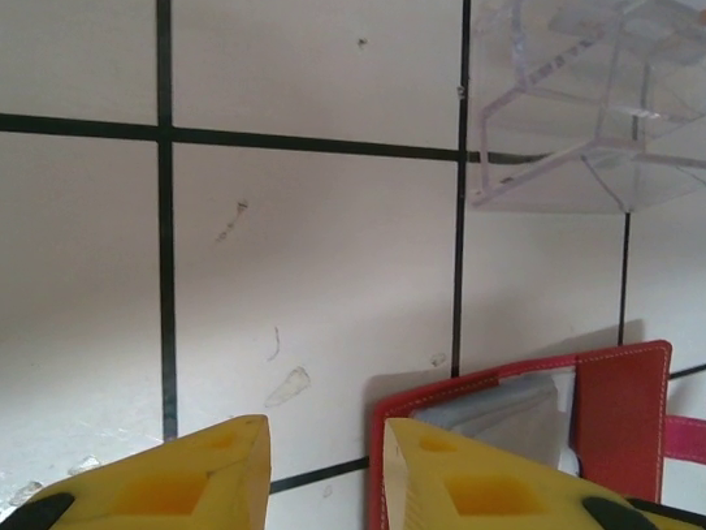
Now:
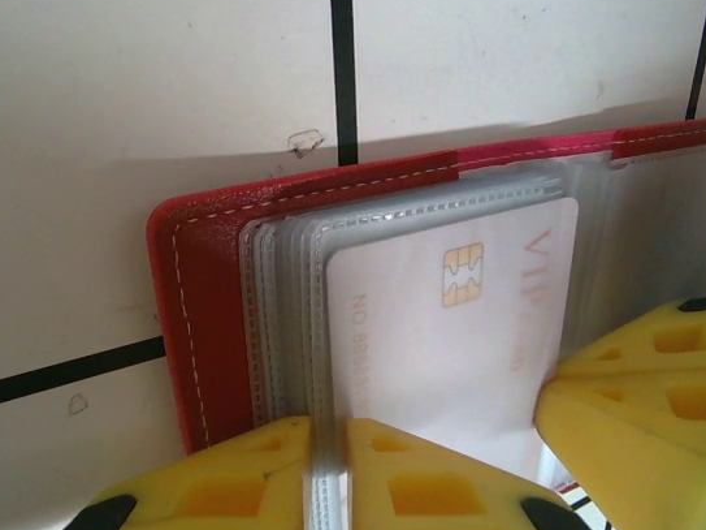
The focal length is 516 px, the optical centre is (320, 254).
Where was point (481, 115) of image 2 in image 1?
[514, 344]
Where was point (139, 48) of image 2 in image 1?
[382, 320]
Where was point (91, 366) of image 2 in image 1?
[338, 470]
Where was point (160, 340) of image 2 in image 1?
[368, 458]
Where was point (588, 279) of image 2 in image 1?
[573, 435]
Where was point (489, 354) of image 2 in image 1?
hidden
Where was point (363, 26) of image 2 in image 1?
[465, 306]
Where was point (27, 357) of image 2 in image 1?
[315, 462]
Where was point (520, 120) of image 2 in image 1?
[532, 346]
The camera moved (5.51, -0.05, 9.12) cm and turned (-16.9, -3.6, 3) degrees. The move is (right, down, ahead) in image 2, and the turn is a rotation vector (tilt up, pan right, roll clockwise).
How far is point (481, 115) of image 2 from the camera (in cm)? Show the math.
Match in image 1: (514, 344)
Lens distortion: small
With the camera's turn undone = (514, 344) rotated by (16.9, 3.6, -3) degrees = (552, 180)
Disparity in x = 552 - 481 = 71 px
Pixels from centre = 552 - 320 = 232 px
Depth = (focal length · move right - pixels from centre · move ahead) / disparity = (516 · 5.51 - 232 · 9.12) / 71 = (2843.16 - 2115.84) / 71 = 727.32 / 71 = 10.2 cm
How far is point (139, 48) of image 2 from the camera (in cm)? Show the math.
Match in image 1: (382, 320)
Lens distortion: small
With the camera's turn undone = (382, 320) rotated by (16.9, 3.6, -3) degrees = (415, 162)
Disparity in x = 415 - 139 = 276 px
Pixels from centre = 415 - 320 = 95 px
Depth = (focal length · move right - pixels from centre · move ahead) / disparity = (516 · 5.51 - 95 · 9.12) / 276 = (2843.16 - 866.4) / 276 = 1976.76 / 276 = 7.2 cm
